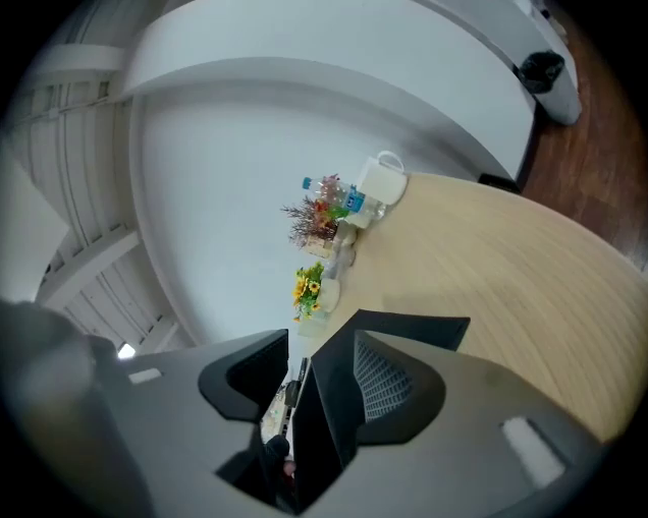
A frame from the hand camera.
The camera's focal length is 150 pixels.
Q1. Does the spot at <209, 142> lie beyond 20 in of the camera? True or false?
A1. True

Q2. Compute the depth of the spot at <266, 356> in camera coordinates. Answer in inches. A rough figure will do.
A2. Around 3 in

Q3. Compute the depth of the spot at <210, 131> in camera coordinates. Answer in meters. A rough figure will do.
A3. Around 0.64 m

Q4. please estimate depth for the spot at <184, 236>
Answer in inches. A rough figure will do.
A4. Around 41 in

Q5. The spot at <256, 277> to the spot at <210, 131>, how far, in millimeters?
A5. Around 1069 mm

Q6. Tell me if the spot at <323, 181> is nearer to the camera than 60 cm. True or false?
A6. True

